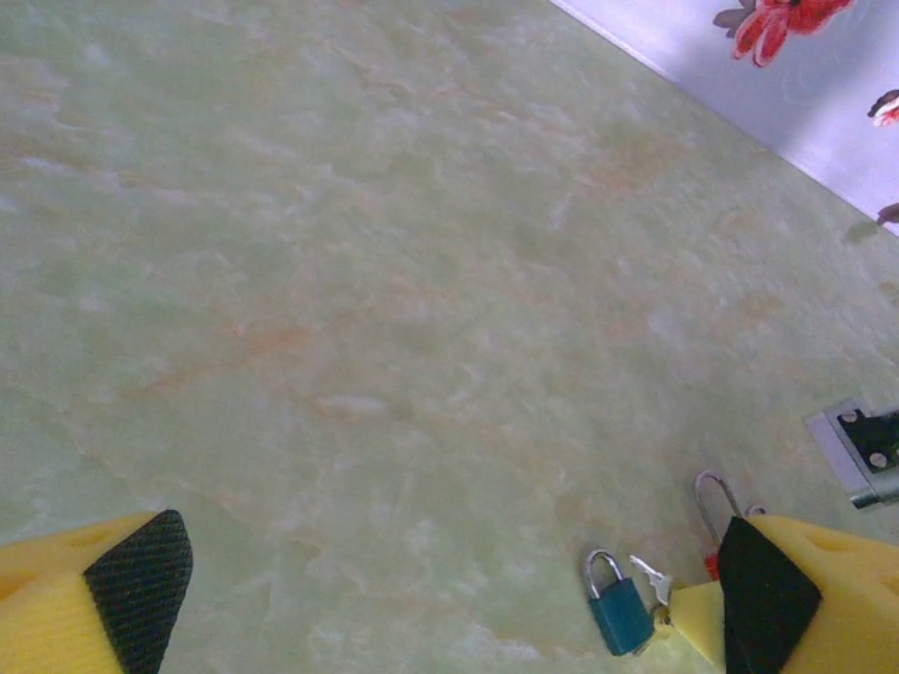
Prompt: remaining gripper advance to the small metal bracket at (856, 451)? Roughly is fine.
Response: Around 10 centimetres to go.

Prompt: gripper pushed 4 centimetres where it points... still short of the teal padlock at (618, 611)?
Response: Yep.

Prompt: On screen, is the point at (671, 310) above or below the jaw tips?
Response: In the image, the point at (671, 310) is above the jaw tips.

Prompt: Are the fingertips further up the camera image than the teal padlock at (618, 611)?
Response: Yep.

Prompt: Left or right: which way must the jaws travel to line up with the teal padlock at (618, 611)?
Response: Looks like right.

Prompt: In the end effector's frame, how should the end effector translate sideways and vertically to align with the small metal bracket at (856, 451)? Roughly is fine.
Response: You'd move 16 centimetres to the right and 7 centimetres down.

